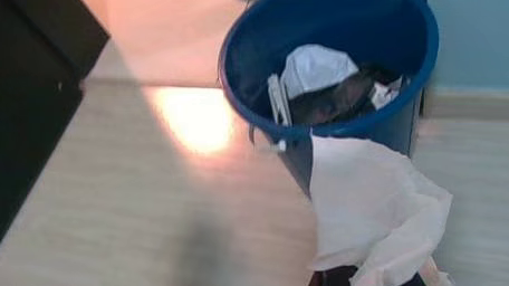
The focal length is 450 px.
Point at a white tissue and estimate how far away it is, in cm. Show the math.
Location: (314, 66)
Endpoints: (280, 78), (347, 55)
Apparent size = sqrt((347 - 280)**2 + (78 - 55)**2) = 71 px
Actual size ~ 11.0 cm
Distance from the camera = focal length * actual size / apparent size = 450 * 11.0 / 71 = 69.7 cm
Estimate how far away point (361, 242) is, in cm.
9.2
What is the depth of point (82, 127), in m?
0.976
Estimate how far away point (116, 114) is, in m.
0.973
